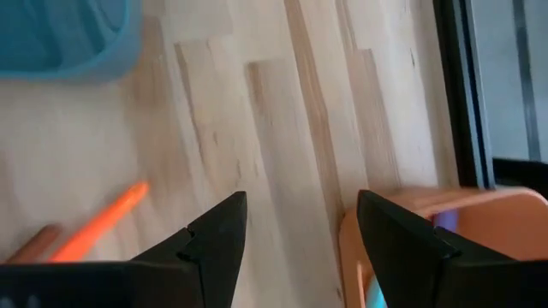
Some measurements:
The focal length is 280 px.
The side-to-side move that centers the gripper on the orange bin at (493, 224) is 16.7 centimeters right.
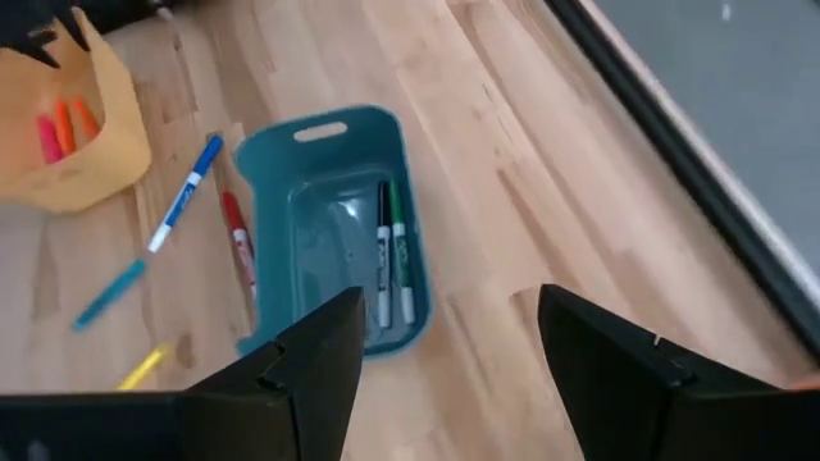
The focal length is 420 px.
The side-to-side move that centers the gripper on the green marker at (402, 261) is 2.4 centimeters left.
